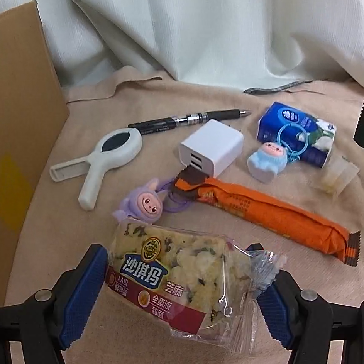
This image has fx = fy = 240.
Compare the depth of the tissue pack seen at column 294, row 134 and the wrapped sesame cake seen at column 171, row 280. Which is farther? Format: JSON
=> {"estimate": "tissue pack"}
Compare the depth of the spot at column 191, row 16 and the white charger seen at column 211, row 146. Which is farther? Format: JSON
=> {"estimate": "spot at column 191, row 16"}
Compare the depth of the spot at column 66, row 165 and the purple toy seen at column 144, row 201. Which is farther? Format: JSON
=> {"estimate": "spot at column 66, row 165"}
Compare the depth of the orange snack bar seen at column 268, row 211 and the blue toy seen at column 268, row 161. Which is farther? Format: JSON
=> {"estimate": "blue toy"}
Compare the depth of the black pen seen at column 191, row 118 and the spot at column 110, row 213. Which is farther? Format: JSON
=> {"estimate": "black pen seen at column 191, row 118"}
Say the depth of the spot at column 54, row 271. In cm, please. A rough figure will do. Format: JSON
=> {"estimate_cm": 15}
